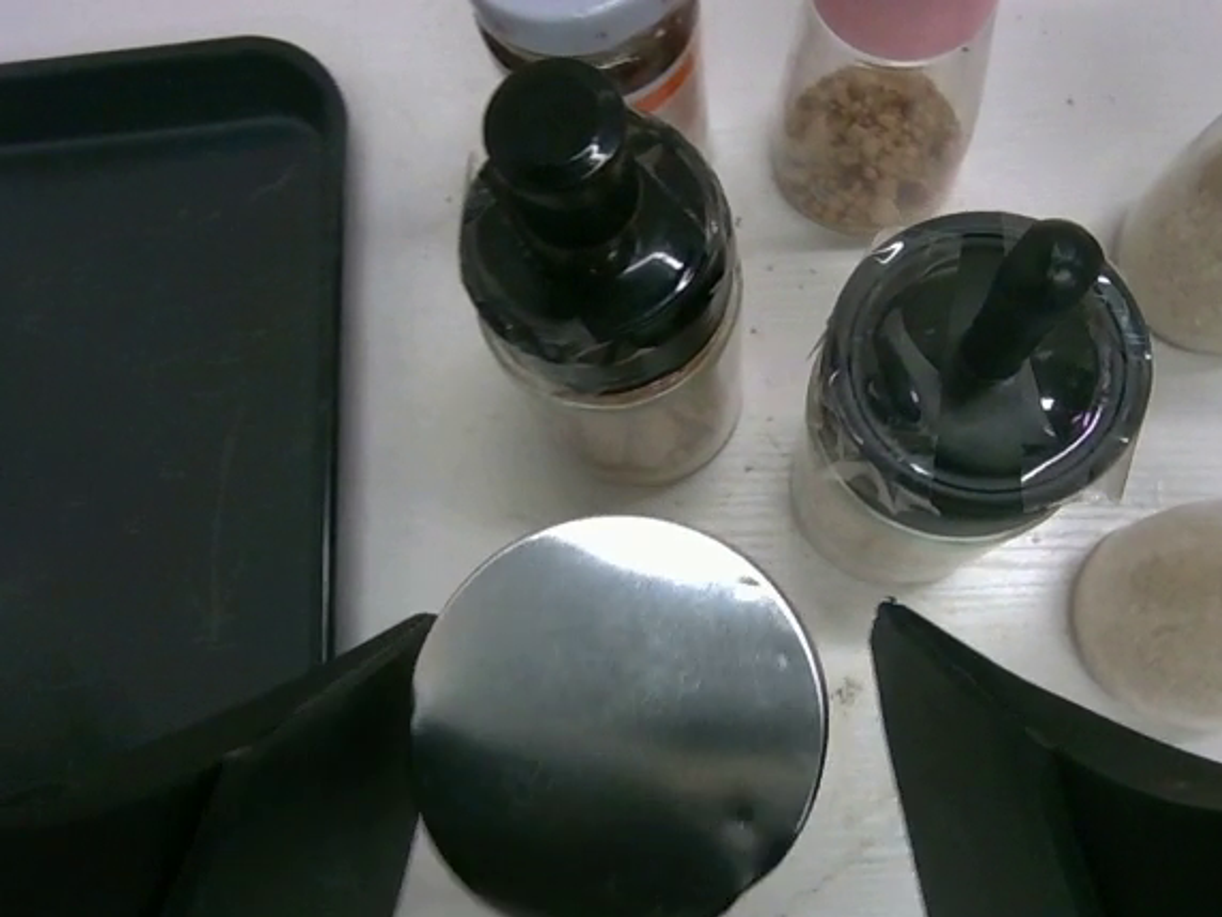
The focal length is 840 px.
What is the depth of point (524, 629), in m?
0.11
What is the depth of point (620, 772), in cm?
10.7
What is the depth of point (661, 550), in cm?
11.4
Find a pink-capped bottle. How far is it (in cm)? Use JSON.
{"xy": [885, 73], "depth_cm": 21.5}
